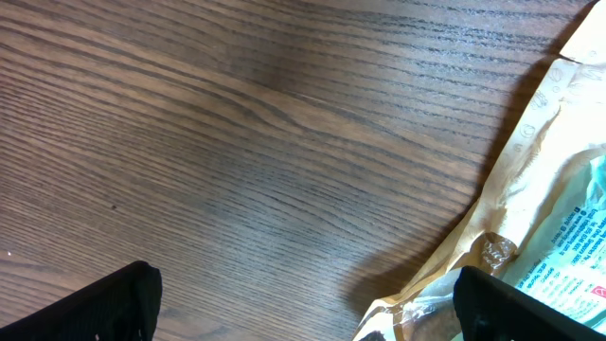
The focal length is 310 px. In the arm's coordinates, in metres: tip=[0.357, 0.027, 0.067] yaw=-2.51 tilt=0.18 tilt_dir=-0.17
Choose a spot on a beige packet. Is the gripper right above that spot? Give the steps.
Beige packet: at (559, 136)
Going straight down, the gripper lands at: (320, 190)
Error right in the picture ≈ 0.101 m
Error up in the picture ≈ 0.036 m
Picture right, in the arm's axes = (cos(yaw), sin(yaw)) = (cos(-2.51), sin(-2.51)) = (-0.807, -0.590)
Picture up, in the arm's axes = (-sin(yaw), cos(yaw)) = (0.590, -0.807)
Move = error right * picture right + error up * picture up = 0.101 * (-0.807, -0.590) + 0.036 * (0.590, -0.807) = (-0.060, -0.089) m
Target = tip + move = (0.357, 0.027) + (-0.060, -0.089) = (0.297, -0.062) m
Length of the move = sqrt((-0.060)^2 + (-0.089)^2) = 0.107 m
Lined up (within 0.02 m)? 0.107 >= 0.02, so no
